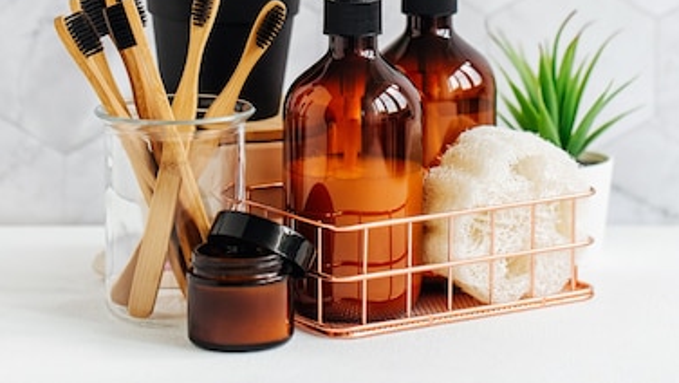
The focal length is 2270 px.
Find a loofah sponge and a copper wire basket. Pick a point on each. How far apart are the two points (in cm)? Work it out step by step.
Loofah sponge: at (511, 226), depth ≈ 128.2 cm
Copper wire basket: at (443, 271), depth ≈ 127.7 cm
Offset in the image plane ≈ 4.6 cm
Depth offset = 128.2 − 127.7 = 0.5 cm
Distance = √(offset in the image plane² + depth offset²) = √(4.6² + 0.5²) = 4.6 cm
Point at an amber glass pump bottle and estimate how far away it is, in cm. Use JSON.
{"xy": [356, 158], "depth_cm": 124.3}
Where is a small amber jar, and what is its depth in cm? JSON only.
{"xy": [239, 298], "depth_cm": 120.3}
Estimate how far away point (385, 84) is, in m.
1.24
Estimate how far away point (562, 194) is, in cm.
129.6
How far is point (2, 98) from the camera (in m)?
1.49
